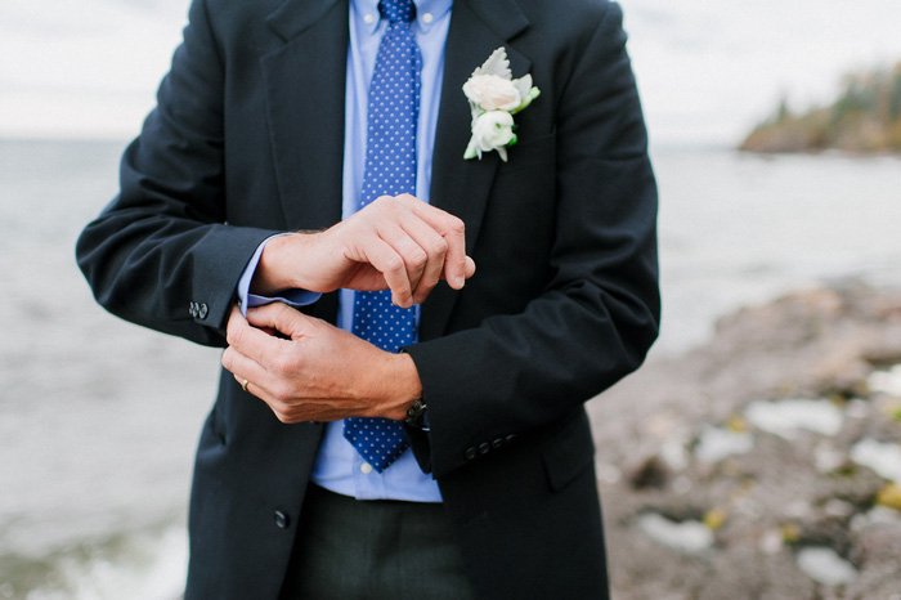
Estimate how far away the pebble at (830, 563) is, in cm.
277.9
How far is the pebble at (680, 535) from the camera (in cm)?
327.1
